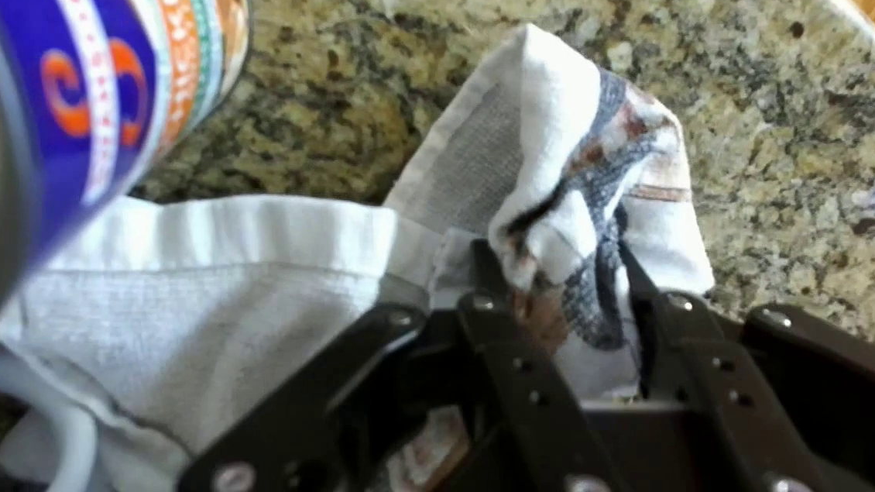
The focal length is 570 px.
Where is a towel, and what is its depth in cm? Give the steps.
Pixel: (199, 293)
Edge pixels: (95, 416), (687, 161)
Size in pixels = sqrt((687 - 95)^2 + (416 - 161)^2) = 645 px
Real size: about 18.2 cm
Distance = focal length * real size / size in pixels = 570 * 18.2 / 645 = 16.1 cm
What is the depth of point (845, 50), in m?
0.18
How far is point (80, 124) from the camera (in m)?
0.07
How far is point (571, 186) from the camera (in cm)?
14.1
